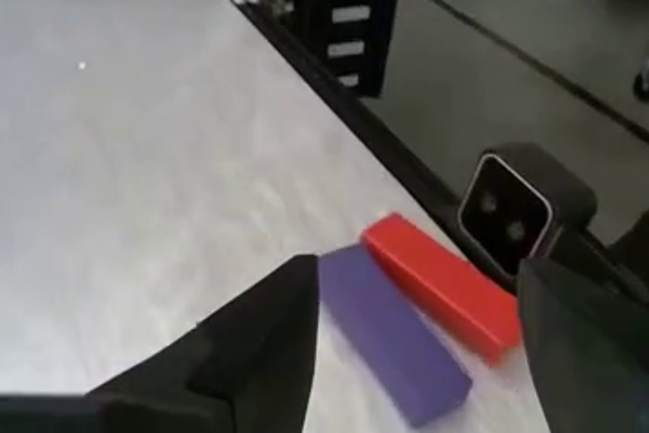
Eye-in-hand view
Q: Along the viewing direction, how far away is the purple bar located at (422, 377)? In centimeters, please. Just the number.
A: 20.3
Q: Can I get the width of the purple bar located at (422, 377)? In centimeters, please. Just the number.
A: 2.6
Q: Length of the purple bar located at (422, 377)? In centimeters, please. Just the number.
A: 7.7
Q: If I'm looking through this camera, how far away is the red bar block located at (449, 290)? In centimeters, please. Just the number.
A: 23.4
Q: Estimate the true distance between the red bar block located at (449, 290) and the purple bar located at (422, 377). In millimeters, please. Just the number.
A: 42
